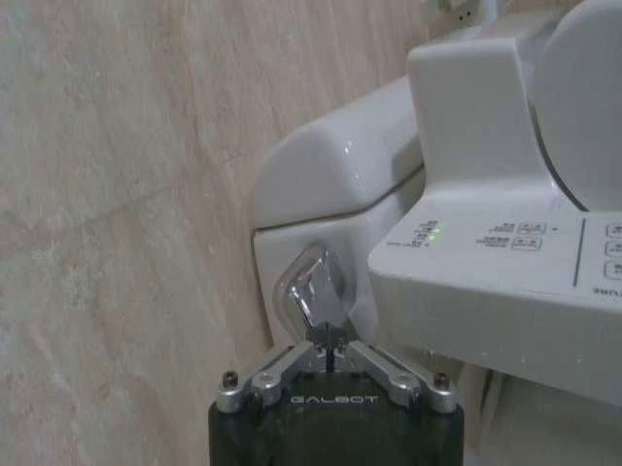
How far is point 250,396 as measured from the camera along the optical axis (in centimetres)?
12.4

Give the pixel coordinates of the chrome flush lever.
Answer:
(314, 291)

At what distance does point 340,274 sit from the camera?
26.7 centimetres

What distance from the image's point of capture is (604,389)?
128 millimetres

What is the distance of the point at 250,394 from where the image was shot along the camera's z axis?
0.124 m

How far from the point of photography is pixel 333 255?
0.881ft

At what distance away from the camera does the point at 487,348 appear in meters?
0.157

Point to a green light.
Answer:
(431,237)
